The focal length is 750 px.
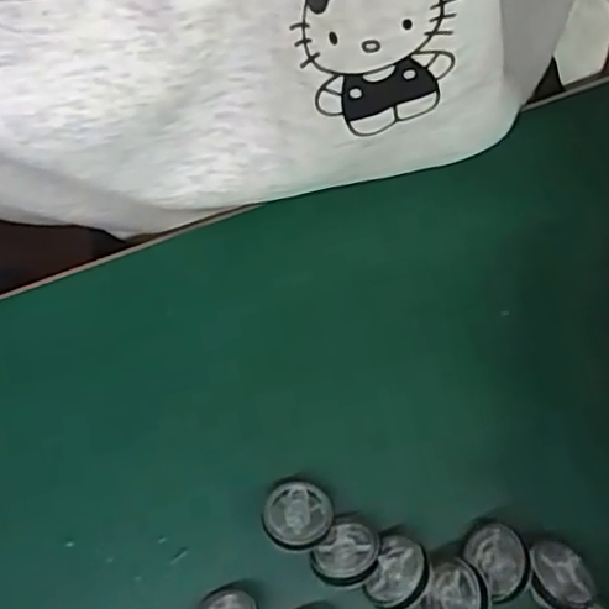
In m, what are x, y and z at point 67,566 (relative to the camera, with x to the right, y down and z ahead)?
(-0.087, 0.095, 0.292)

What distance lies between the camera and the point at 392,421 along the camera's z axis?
308mm

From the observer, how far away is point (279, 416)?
312 mm

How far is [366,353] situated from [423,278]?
0.129 ft

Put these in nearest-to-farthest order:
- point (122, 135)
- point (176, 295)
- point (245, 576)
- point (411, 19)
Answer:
1. point (411, 19)
2. point (122, 135)
3. point (245, 576)
4. point (176, 295)

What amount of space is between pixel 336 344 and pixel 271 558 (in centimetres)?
8.5

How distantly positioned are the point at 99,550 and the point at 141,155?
147 mm

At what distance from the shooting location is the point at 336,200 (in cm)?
32.5

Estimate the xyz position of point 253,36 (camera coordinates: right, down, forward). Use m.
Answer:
(-0.016, -0.087, 0.239)

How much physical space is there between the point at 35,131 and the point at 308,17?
0.098m

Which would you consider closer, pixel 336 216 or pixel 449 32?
pixel 449 32

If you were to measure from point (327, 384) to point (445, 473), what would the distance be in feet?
0.188

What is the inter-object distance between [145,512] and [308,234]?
0.128 metres

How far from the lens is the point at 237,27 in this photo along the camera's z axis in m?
0.237

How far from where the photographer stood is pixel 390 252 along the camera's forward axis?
1.049 feet

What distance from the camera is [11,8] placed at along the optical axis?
0.224m

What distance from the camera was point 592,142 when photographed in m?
0.307

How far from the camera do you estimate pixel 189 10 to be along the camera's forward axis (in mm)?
227

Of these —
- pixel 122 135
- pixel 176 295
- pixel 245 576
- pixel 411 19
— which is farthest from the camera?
pixel 176 295

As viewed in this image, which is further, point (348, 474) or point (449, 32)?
point (348, 474)

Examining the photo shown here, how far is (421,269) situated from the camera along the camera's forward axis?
31.6 cm

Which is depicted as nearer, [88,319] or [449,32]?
[449,32]

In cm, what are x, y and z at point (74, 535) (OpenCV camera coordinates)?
(-8.5, 8.5, 29.5)
